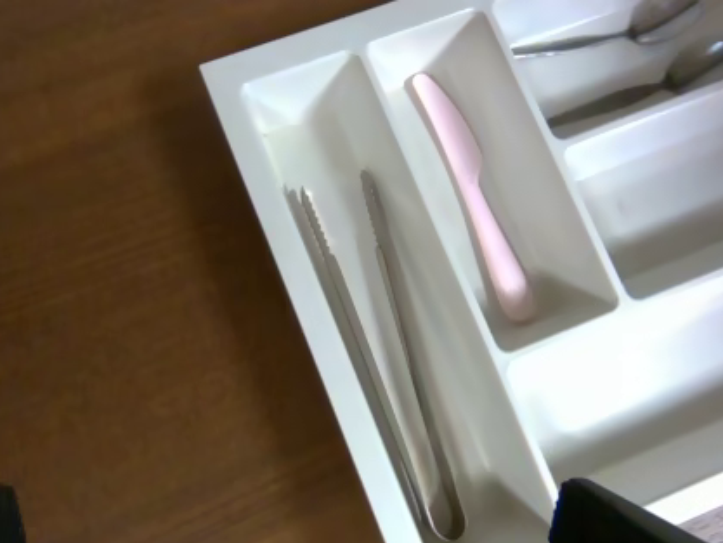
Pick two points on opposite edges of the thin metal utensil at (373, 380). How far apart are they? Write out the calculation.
Actual size ≈ 23.8 cm
Edge pixels: (286, 190), (446, 540)
Size in pixels = √((446 − 286)² + (540 − 190)²) = 385 px
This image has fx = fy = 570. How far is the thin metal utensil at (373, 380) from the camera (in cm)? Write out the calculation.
Distance = focal length × actual size / size in pixels = 570 × 23.8 / 385 = 35.2 cm
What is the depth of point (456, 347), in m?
0.334
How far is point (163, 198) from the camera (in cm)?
36.2
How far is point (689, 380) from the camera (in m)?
0.357
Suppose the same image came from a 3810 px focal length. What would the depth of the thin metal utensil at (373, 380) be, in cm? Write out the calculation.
Distance = focal length × actual size / size in pixels = 3810 × 23.8 / 385 = 235.5 cm
